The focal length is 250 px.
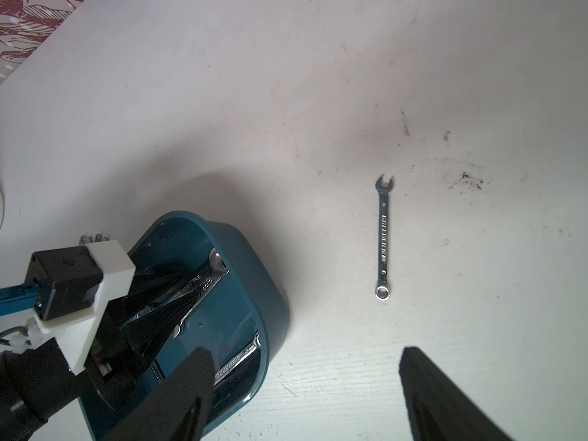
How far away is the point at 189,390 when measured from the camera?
80 millimetres

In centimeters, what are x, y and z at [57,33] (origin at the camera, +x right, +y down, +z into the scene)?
(-39.7, -29.3, 43.0)

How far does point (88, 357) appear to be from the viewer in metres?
0.192

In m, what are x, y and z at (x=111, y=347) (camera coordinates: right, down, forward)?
(-0.144, 0.093, 0.202)

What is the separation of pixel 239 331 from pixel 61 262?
167 millimetres

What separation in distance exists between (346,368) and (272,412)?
94 millimetres

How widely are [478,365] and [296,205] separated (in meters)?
0.194

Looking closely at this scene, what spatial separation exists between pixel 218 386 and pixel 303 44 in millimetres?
343

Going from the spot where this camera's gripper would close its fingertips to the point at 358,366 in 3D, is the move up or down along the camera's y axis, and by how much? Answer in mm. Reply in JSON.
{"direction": "down", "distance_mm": 73}

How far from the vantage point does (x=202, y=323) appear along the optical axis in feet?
0.950

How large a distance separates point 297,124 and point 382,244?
0.137 m

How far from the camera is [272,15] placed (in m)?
0.263

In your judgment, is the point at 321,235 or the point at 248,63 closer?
the point at 321,235

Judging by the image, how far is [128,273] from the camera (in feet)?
0.574

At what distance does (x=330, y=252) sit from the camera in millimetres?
233

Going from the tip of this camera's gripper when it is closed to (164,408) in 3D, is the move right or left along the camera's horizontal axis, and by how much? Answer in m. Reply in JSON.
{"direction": "left", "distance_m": 0.039}

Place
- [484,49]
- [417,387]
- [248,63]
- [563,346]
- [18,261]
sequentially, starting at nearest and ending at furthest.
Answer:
[417,387] → [563,346] → [484,49] → [248,63] → [18,261]

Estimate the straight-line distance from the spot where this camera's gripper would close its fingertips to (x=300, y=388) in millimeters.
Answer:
181

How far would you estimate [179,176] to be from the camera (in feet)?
1.022

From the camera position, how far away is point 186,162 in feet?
1.009

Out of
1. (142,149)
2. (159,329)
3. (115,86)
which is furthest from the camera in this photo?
(115,86)

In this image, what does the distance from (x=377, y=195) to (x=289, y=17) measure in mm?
196

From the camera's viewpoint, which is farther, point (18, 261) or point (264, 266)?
point (18, 261)

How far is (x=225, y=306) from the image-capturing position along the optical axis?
0.277 metres

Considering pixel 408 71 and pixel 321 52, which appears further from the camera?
pixel 321 52

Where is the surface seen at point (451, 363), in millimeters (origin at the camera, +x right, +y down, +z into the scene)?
(125, 106, 192)

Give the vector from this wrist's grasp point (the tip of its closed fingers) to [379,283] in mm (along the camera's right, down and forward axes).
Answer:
(69, 1, 117)
